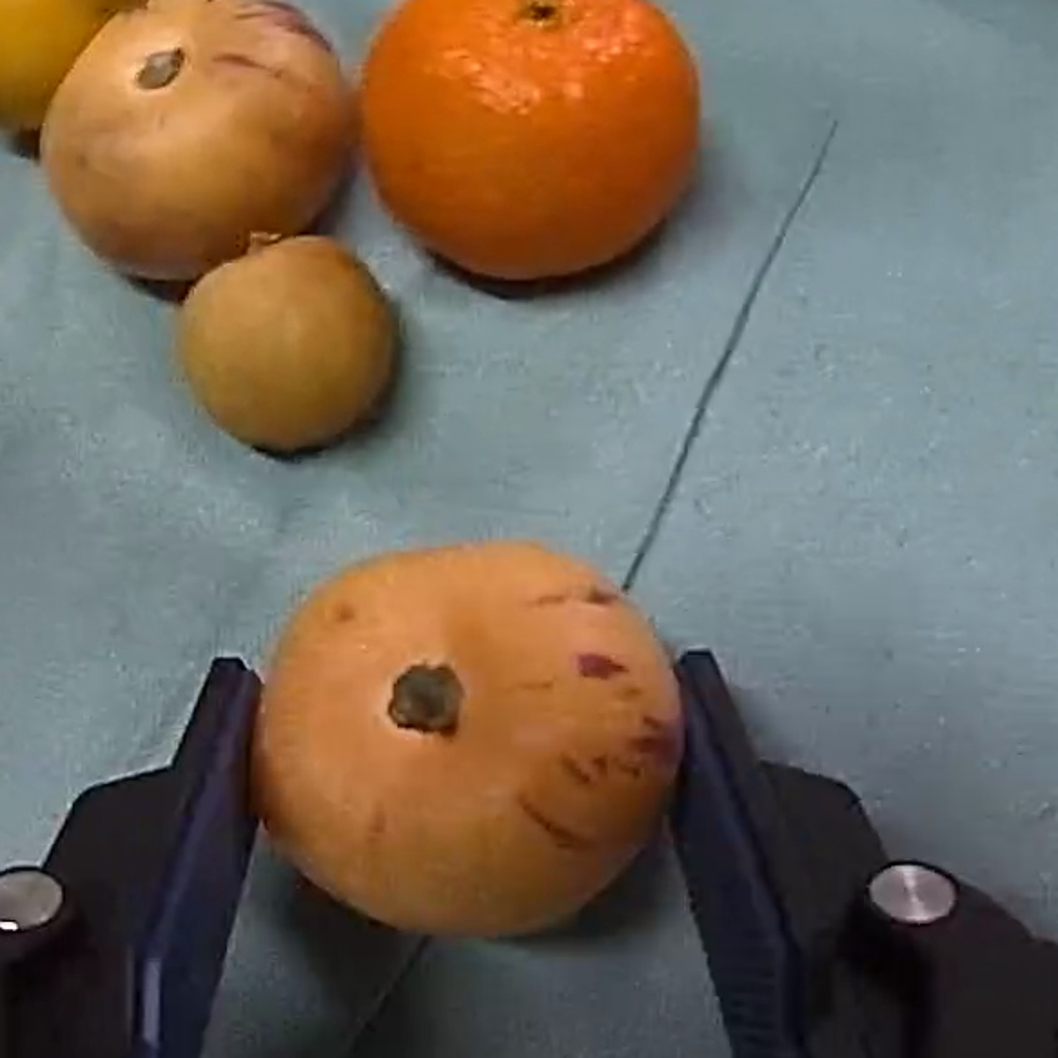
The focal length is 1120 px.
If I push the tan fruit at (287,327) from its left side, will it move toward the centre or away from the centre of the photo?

toward the centre

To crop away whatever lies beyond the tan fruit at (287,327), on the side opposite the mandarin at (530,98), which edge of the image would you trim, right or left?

left

